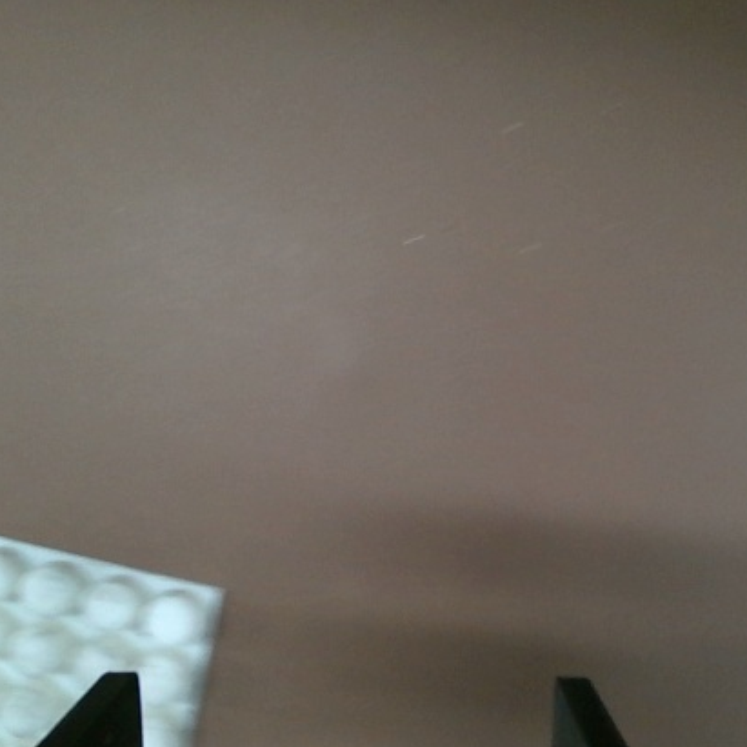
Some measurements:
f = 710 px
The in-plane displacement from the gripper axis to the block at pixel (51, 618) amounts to 16.8 cm left and 5.8 cm down.
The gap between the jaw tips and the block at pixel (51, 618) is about 26.3 cm.
